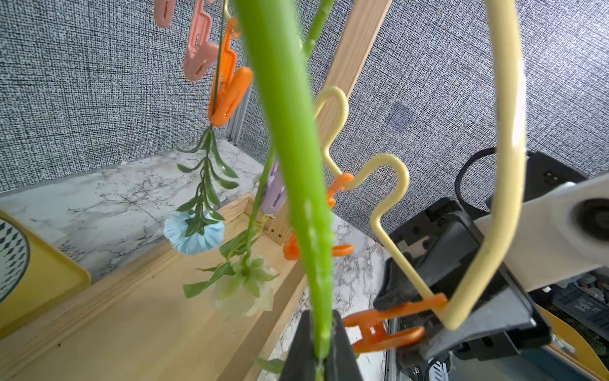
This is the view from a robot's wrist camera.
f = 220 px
point (184, 310) range from camera	35.0 cm
point (142, 239) range from camera	41.5 cm
point (531, 118) range from camera	51.8 cm
point (164, 294) range from camera	35.6 cm
point (330, 31) range from camera	62.6 cm
point (549, 49) range from camera	46.9 cm
